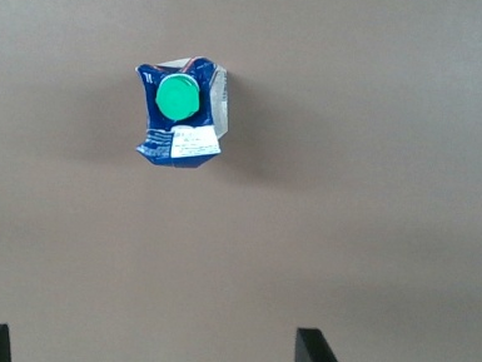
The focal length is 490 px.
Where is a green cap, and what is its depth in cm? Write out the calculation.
Location: (179, 92)
Opposite edges: (175, 73), (179, 119)
Apparent span = √((179 - 175)² + (119 - 73)²) = 46 px
True span ≈ 3.4 cm
Depth = focal length × true span / apparent span = 490 × 3.4 / 46 = 36.2 cm
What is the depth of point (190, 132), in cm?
36.2
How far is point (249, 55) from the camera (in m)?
0.531
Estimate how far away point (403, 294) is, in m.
0.557
